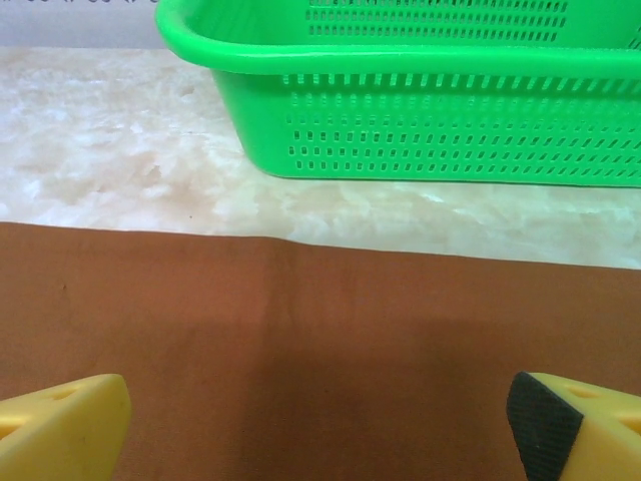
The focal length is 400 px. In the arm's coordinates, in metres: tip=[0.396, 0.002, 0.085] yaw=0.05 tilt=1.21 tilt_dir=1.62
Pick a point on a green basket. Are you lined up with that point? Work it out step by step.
Green basket: pixel (431, 130)
Going straight down, the gripper lands at: (323, 474)
Error right in the image ~ 0.061 m
Error up in the image ~ 0.156 m
Image right, in the arm's axes = (cos(yaw), sin(yaw)) = (cos(0.05), sin(0.05)) = (0.999, 0.050)
Image up, in the arm's axes = (-sin(yaw), cos(yaw)) = (-0.050, 0.999)
Move = error right * image right + error up * image up = 0.061 * (0.999, 0.050) + 0.156 * (-0.050, 0.999) = (0.053, 0.159) m
New position = tip + move = (0.396, 0.002) + (0.053, 0.159) = (0.449, 0.161) m
Length of the move = sqrt(0.053**2 + 0.159**2) = 0.168 m
Lined up (within 0.02 m)? 0.168 >= 0.02, so no
